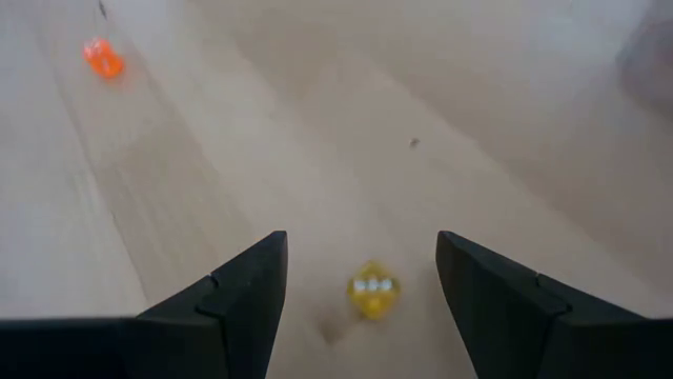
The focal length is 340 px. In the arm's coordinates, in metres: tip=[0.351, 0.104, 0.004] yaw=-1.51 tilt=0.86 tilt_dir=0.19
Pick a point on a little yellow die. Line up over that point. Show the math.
Little yellow die: at (372, 292)
Going straight down, the gripper lands at: (371, 260)
Gap right in the picture ≈ 0.000 m
Gap up in the picture ≈ -0.012 m
Picture right, in the arm's axes = (cos(yaw), sin(yaw)) = (cos(-1.51), sin(-1.51)) = (0.061, -0.998)
Picture up, in the arm's axes = (-sin(yaw), cos(yaw)) = (0.998, 0.061)
Move = gap right × picture right + gap up × picture up = 0.000 × (0.061, -0.998) + (-0.012) × (0.998, 0.061) = (-0.012, -0.001) m
Goal = tip + move = (0.351, 0.104) + (-0.012, -0.001) = (0.339, 0.103) m
Length of the move = √((-0.012)² + (-0.001)²) = 0.012 m
Lined up before moving (within 0.02 m)? 0.012 < 0.02, so yes
